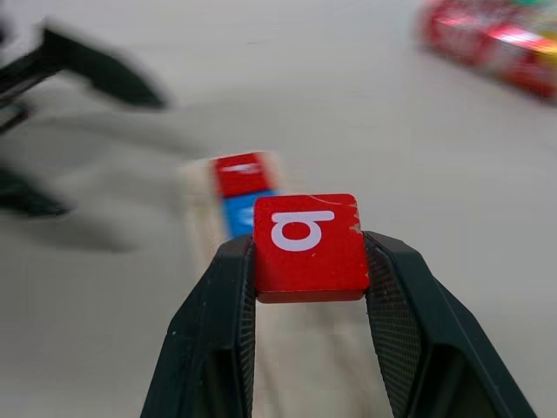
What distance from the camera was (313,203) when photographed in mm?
102

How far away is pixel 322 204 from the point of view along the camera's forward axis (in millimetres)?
102

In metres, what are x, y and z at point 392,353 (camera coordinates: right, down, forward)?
(0.025, 0.031, 0.072)

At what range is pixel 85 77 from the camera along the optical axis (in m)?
0.190

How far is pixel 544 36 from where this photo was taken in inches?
10.77

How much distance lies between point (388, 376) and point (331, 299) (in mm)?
23

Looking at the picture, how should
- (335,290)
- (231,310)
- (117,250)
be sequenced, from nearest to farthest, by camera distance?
1. (231,310)
2. (335,290)
3. (117,250)

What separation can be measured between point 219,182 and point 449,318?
15.7 cm

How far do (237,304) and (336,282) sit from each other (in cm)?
3.1

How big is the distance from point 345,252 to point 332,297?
12 millimetres

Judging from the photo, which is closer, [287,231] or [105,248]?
[287,231]

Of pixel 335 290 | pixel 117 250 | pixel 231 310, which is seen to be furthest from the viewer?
pixel 117 250

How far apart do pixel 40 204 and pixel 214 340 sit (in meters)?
0.119

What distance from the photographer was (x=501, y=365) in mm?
58

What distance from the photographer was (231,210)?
187 mm

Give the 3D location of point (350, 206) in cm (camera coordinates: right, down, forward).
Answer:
(2.2, -0.1, 10.1)

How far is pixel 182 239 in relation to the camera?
0.181m

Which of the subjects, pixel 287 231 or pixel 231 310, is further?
pixel 287 231

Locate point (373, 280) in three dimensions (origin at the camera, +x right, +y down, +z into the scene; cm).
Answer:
(2.5, 1.8, 8.4)

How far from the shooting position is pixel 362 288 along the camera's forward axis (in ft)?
0.285

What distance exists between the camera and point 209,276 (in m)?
0.074

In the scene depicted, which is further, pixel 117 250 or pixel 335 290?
pixel 117 250
